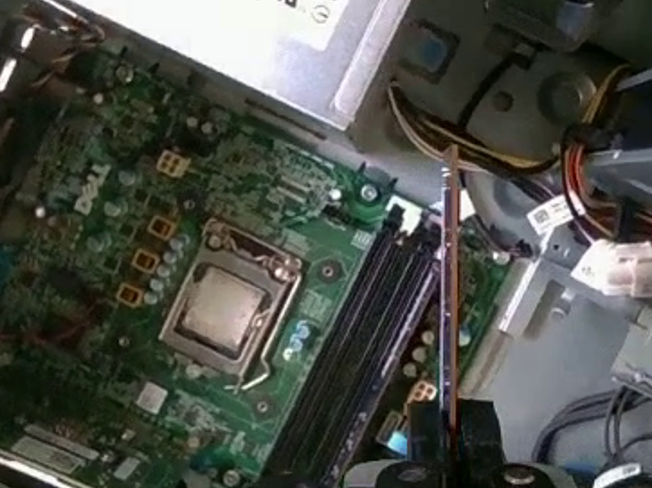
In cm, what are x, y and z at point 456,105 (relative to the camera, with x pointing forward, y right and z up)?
(35.0, 6.6, 7.0)

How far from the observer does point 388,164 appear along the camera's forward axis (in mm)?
355

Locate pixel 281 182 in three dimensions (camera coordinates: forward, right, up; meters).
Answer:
(0.350, -0.021, 0.030)

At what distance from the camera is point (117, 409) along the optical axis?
0.364 meters

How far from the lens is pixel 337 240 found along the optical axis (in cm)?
35.1

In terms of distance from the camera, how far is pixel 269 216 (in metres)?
0.352

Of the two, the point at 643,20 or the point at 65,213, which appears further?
the point at 65,213

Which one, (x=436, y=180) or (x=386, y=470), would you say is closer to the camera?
(x=386, y=470)

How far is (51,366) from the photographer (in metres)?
0.367

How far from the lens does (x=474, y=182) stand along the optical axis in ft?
1.155

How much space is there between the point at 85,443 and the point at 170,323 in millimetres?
65

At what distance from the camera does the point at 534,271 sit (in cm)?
34.9

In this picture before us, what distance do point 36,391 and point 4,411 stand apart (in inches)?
1.08

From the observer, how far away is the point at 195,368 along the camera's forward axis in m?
0.358

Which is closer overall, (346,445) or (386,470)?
(386,470)

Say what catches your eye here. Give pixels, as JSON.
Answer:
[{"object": "ram", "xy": [452, 281]}]

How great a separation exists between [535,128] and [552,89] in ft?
0.071

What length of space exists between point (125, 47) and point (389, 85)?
0.442 feet
